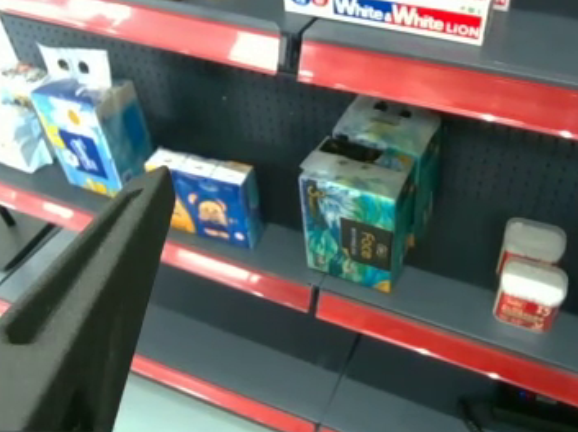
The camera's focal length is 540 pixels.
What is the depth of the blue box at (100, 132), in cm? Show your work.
Real size ≈ 14.0 cm
Opposite edges: (55, 147), (143, 119)
Size in pixels = √((143 − 55)² + (147 − 119)²) = 92 px
Depth = focal length × real size ÷ size in pixels = 540 × 14.0 ÷ 92 = 82.2 cm
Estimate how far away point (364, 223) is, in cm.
68.6
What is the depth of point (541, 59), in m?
0.48
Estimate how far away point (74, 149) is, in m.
0.83
